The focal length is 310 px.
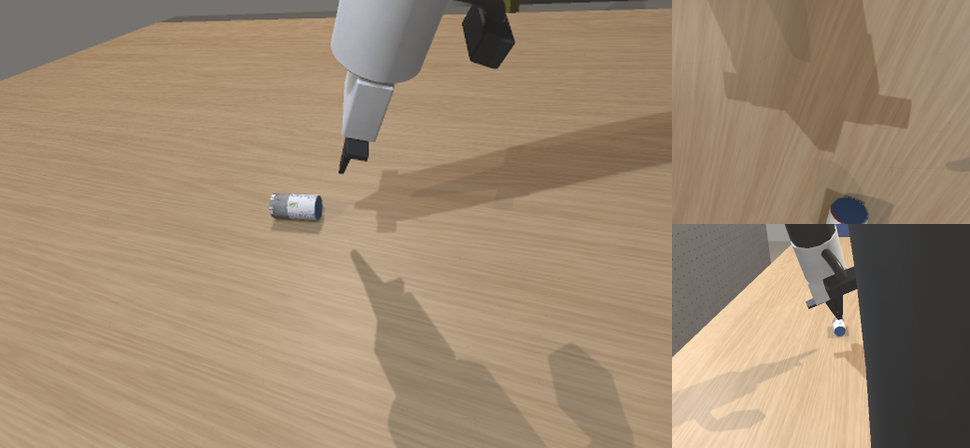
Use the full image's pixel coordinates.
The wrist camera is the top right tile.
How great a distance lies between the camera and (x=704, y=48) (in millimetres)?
200

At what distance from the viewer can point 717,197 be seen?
257 millimetres

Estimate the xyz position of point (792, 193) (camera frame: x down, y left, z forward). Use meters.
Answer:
(0.060, 0.021, 0.228)

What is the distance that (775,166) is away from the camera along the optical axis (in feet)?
0.731

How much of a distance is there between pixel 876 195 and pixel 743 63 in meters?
0.123

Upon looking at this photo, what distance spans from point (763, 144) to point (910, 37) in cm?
12.2

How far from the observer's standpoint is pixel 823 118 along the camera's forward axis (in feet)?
0.635

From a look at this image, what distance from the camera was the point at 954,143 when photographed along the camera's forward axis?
174 millimetres

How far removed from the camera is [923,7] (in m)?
0.150

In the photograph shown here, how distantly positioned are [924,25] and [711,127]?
0.161 meters

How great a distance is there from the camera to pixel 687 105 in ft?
0.739

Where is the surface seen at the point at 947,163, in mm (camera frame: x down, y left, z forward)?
(31, -75, 180)

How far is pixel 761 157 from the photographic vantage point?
0.223 m

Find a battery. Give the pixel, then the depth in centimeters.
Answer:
(843, 217), 19.5 centimeters
